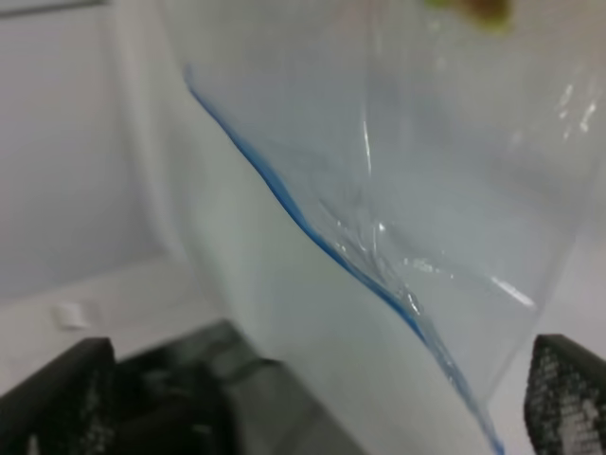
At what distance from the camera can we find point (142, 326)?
1.548 m

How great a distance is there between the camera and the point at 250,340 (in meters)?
0.600

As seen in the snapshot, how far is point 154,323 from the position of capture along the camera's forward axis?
61.65 inches

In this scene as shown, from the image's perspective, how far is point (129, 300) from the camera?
4.894 feet

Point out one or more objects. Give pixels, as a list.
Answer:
- blue strip [312, 232]
